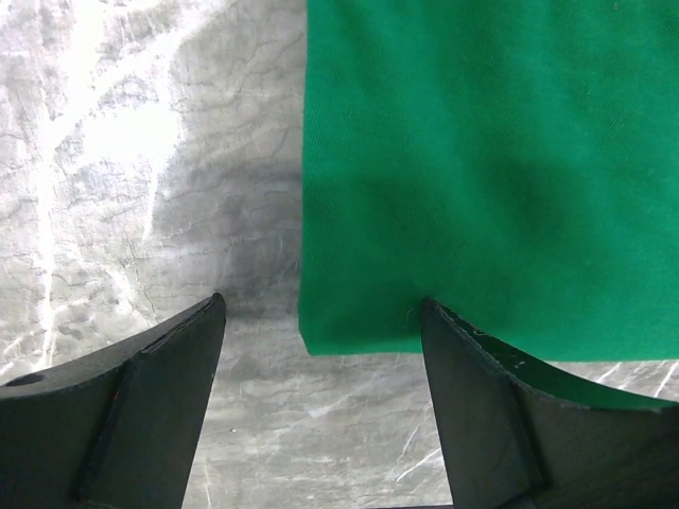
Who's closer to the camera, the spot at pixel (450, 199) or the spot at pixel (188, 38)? The spot at pixel (188, 38).
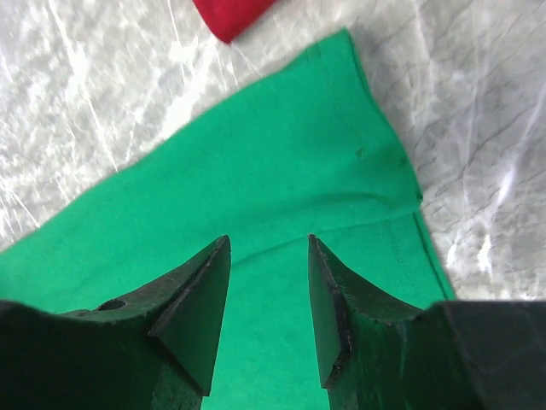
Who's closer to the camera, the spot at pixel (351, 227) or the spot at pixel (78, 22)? The spot at pixel (351, 227).
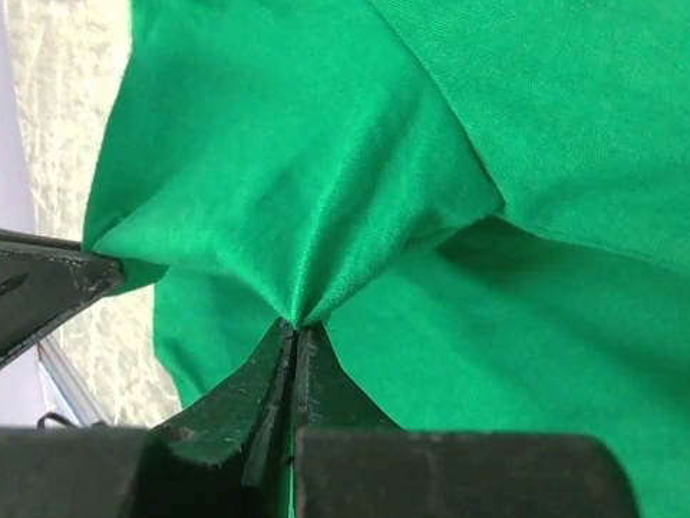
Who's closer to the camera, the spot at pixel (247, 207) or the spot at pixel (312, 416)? The spot at pixel (312, 416).
